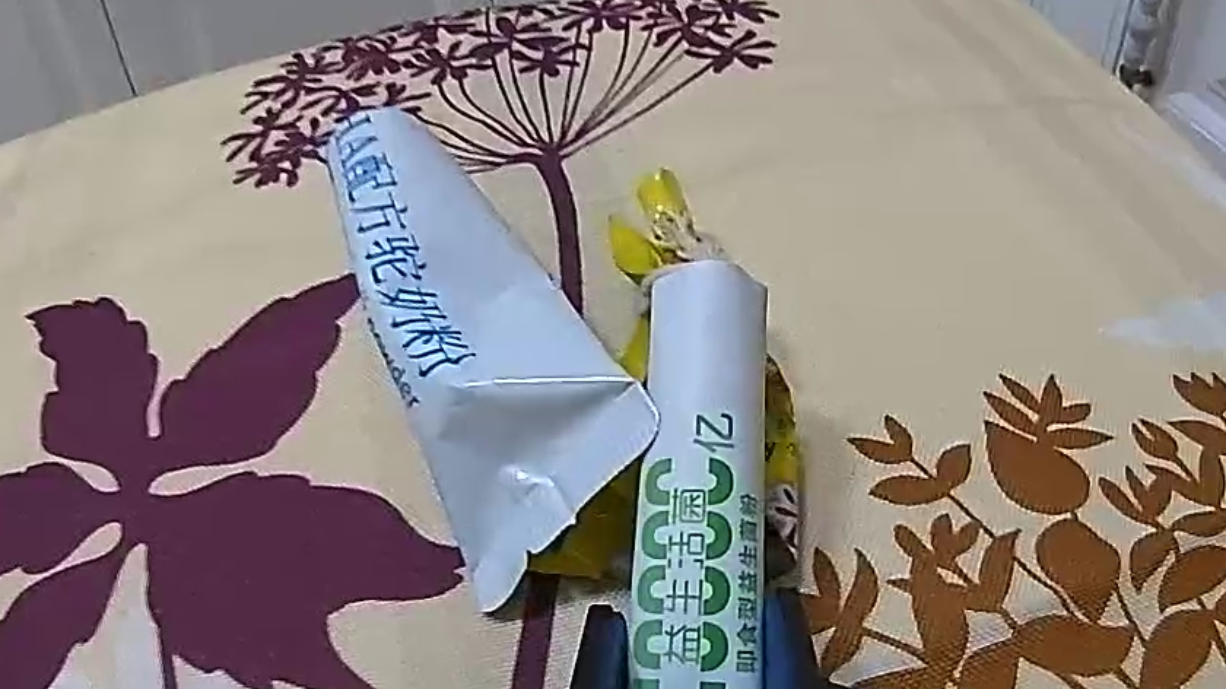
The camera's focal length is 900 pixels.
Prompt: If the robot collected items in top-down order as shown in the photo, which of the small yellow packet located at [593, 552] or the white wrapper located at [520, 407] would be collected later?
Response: the small yellow packet

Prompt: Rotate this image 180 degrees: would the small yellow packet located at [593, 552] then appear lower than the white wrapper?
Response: no

